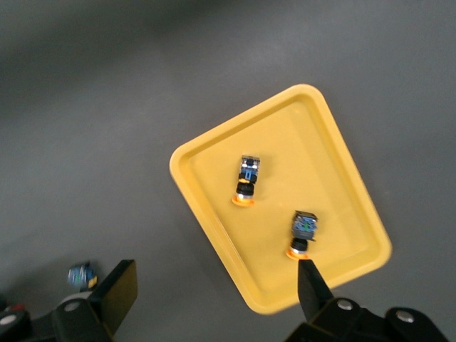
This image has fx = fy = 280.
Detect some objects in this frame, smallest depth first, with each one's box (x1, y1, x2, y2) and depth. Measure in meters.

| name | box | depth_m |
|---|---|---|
| small electronic component | [232, 155, 260, 207] | 0.433 |
| small electronic component | [286, 211, 318, 260] | 0.452 |
| yellow plastic tray | [170, 85, 391, 314] | 0.463 |
| small electronic component | [68, 261, 98, 291] | 0.497 |

